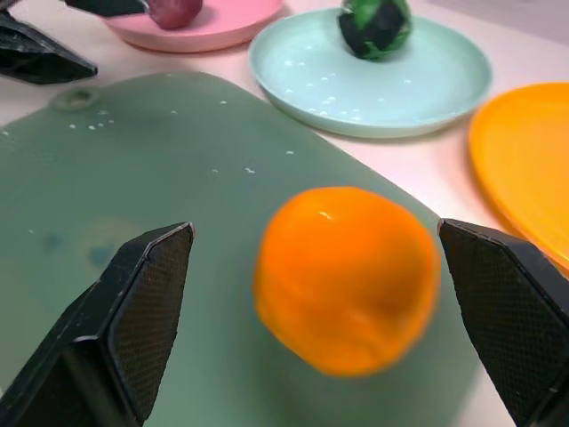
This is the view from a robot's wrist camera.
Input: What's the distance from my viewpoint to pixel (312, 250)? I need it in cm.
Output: 11.4
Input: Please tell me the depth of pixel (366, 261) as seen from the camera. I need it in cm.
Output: 11.1
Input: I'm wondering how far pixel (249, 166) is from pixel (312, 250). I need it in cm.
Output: 12.2
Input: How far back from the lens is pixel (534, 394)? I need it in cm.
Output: 6.3
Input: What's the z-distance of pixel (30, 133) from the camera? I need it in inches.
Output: 9.6
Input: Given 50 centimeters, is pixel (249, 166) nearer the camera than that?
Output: yes
